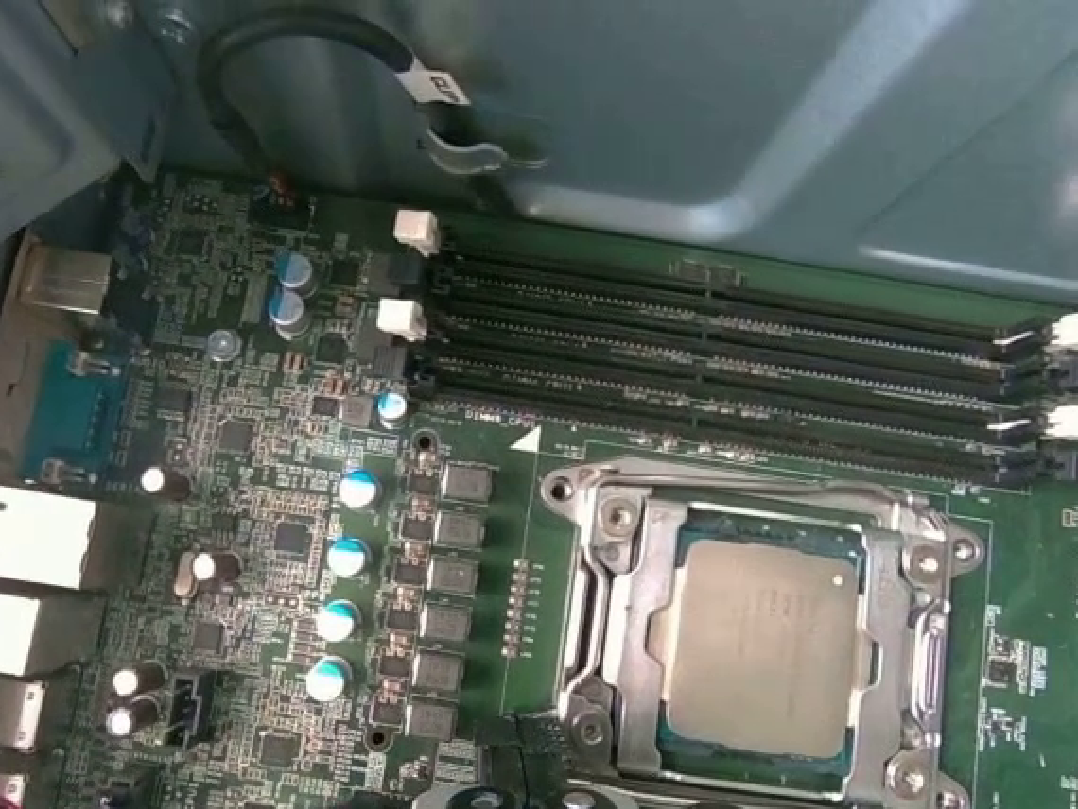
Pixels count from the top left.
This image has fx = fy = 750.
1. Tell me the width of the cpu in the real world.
4.1cm
